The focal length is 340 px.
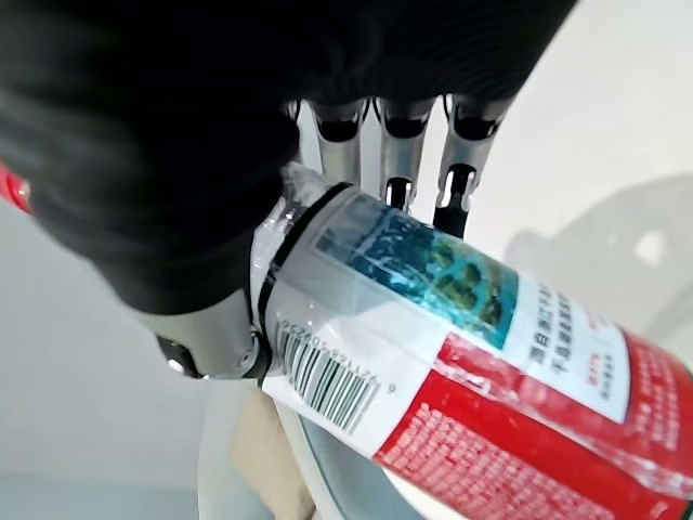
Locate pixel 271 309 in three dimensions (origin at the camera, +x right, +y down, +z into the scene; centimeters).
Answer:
(-1.6, 0.9, 9.1)

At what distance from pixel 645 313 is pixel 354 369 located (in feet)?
0.649

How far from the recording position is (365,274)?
87 mm

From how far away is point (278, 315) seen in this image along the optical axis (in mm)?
90

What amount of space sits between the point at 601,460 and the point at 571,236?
8.27 inches

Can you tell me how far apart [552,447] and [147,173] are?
9.5 centimetres

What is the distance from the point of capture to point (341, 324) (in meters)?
0.086

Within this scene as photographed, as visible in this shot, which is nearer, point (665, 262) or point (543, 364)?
point (543, 364)

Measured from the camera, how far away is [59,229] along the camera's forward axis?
0.055 metres

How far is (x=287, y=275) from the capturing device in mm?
89

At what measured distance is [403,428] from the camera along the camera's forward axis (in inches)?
3.25

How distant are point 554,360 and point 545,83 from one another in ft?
1.082

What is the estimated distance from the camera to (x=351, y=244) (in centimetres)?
9.0

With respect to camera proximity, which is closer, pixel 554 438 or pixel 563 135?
pixel 554 438

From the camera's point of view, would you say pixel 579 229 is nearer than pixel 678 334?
No

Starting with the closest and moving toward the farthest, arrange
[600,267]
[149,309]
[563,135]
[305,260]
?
[149,309] < [305,260] < [600,267] < [563,135]

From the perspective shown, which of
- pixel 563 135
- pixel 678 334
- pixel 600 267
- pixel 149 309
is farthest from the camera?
pixel 563 135

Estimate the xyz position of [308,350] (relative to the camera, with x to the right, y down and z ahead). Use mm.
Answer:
(-6, 20, 89)

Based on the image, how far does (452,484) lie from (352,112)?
4.85 inches

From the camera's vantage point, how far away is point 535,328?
8.0 cm

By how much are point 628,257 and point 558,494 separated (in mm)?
185

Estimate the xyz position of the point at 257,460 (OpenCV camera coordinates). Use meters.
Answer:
(-0.170, 0.435, 0.801)

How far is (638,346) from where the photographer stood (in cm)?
8.7
